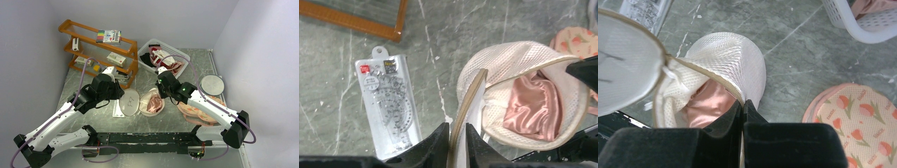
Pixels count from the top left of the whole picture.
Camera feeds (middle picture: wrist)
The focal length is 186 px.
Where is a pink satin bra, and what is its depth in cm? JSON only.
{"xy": [530, 107], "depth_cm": 32.4}
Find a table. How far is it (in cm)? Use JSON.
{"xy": [322, 85], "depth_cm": 28.9}
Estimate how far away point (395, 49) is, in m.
0.33
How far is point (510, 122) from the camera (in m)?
0.32
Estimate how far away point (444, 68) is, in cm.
36.5
